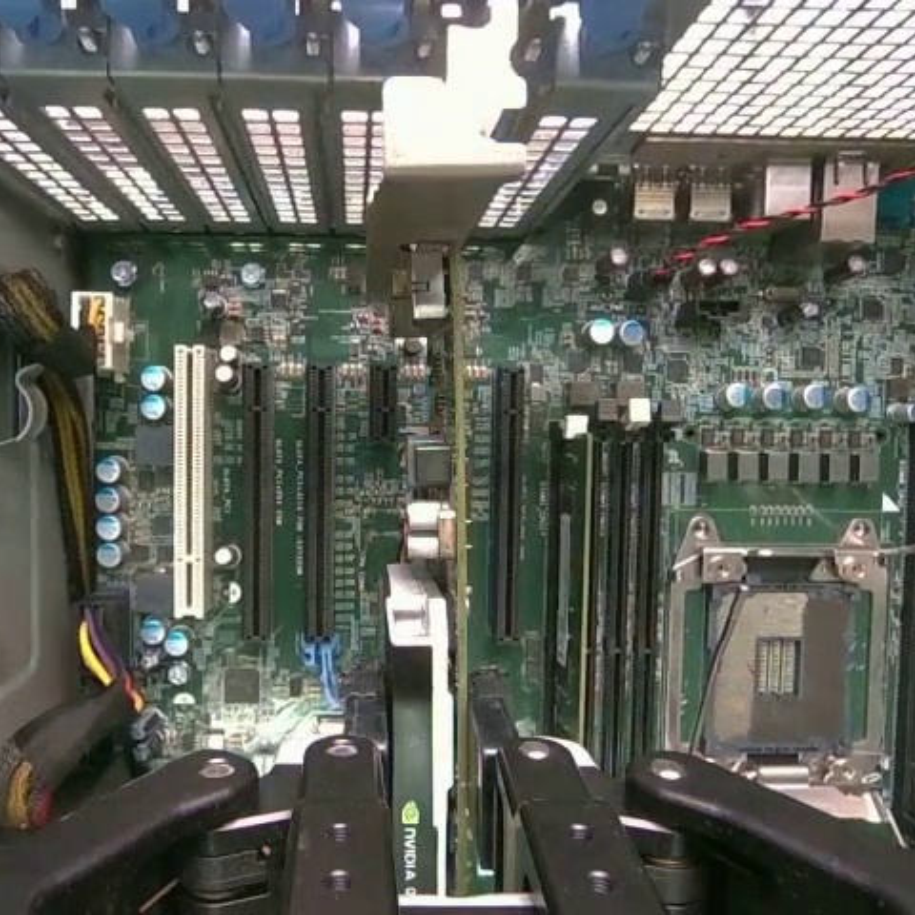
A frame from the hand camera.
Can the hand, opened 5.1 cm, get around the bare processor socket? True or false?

False.

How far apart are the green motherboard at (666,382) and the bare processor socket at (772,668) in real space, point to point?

Close to 10.4 cm.

